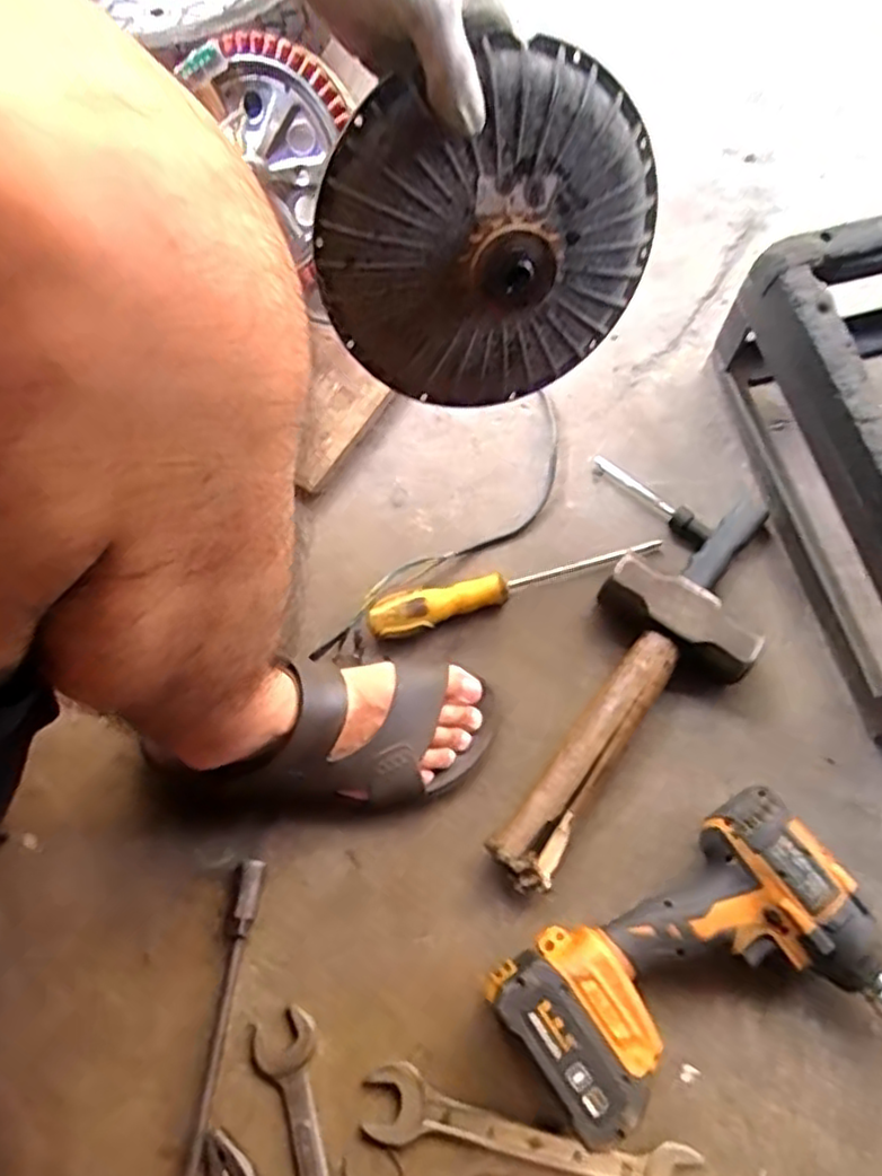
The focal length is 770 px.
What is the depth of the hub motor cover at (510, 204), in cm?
48.0
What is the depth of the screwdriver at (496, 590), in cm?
61.5
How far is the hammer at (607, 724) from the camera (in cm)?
57.1
